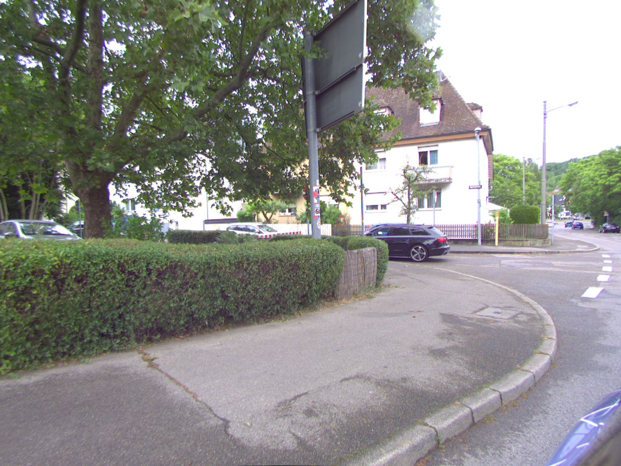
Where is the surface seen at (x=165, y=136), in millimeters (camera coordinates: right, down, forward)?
(-3299, -2117, 8559)

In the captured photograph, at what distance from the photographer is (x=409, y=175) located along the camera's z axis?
2392 cm

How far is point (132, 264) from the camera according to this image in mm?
3713

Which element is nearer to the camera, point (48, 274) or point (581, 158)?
point (48, 274)

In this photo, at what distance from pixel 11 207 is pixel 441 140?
2571 centimetres

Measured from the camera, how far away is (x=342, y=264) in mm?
6455

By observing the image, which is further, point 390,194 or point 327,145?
point 390,194

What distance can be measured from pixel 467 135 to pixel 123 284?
25.6 meters

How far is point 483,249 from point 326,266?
15.9 m

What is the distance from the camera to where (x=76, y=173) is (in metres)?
8.90

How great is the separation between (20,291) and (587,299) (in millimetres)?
9655

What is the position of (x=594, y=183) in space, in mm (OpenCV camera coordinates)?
(45574, -7614, 65361)

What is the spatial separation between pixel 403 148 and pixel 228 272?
2462 cm

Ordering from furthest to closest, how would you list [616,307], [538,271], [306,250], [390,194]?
[390,194], [538,271], [616,307], [306,250]

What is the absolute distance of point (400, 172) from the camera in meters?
27.5

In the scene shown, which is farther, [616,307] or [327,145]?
[327,145]

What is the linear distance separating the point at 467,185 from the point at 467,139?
9.29 feet

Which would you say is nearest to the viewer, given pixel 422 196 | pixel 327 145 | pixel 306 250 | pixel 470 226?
pixel 306 250

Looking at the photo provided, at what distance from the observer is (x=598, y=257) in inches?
661

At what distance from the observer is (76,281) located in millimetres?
3481

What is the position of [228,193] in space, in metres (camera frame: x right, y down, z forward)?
(-2.76, -1.26, 12.69)

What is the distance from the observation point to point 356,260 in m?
7.22

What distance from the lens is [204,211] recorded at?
1384 inches
